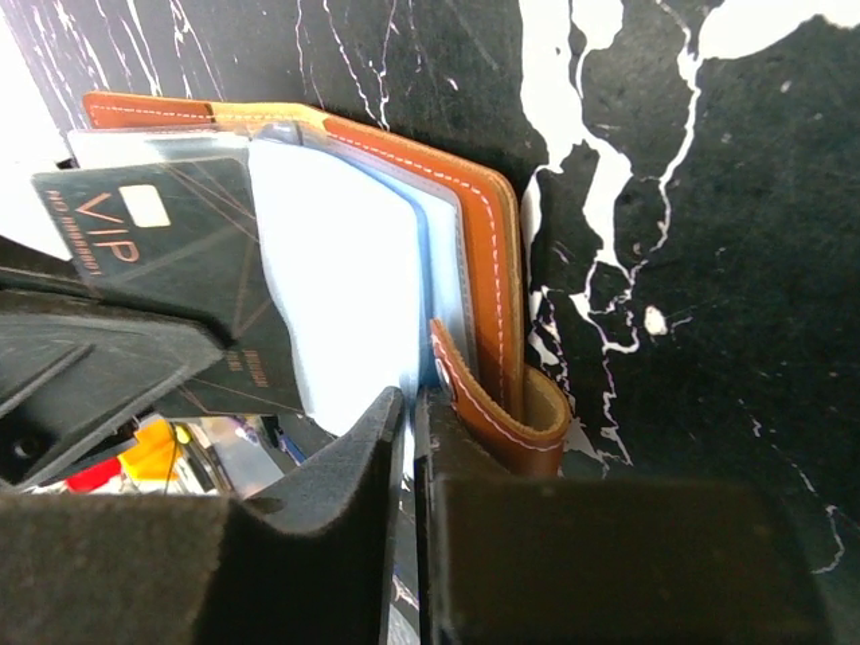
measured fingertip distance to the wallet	4.1 centimetres
